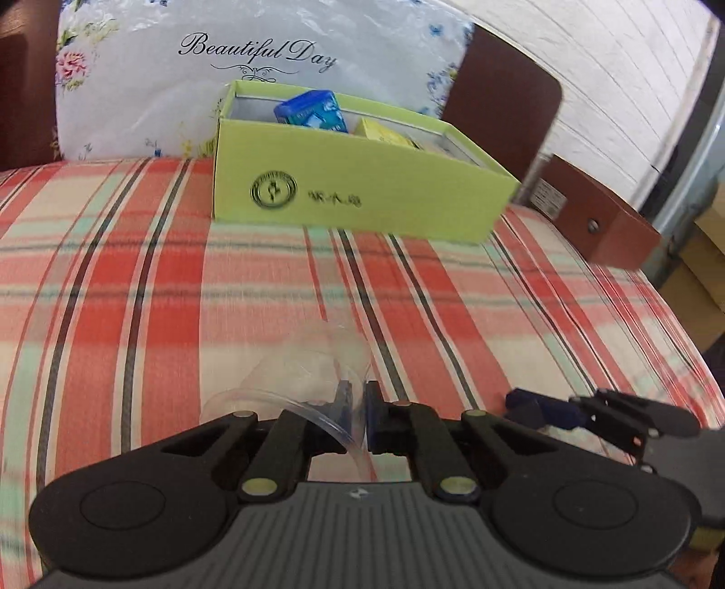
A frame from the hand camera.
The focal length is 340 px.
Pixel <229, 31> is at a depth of 23.9 cm.
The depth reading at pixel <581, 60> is 35.3 cm.
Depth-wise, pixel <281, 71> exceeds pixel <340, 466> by 14.4 cm.
